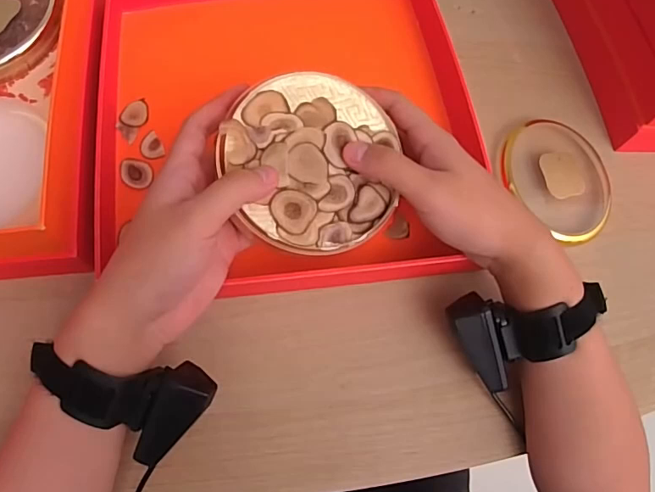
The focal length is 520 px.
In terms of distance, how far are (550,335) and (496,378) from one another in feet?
0.18

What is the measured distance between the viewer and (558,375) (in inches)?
12.45

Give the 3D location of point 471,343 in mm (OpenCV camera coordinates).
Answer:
(98, 64, 339)

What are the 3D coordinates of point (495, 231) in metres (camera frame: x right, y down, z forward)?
(0.102, -0.009, 0.305)

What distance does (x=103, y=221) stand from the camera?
34.2 cm

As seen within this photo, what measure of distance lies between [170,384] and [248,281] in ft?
0.29

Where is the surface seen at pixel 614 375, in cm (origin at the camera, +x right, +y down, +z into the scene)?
(20.0, 8.6, 31.3)

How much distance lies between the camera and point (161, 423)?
293 mm

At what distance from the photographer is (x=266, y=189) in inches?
11.47

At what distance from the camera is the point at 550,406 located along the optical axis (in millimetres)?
323

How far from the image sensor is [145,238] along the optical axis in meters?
0.27

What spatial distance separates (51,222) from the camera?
299 millimetres

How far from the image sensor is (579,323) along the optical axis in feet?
1.02

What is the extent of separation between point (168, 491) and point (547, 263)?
0.30 m

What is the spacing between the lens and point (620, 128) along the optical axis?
0.45 metres
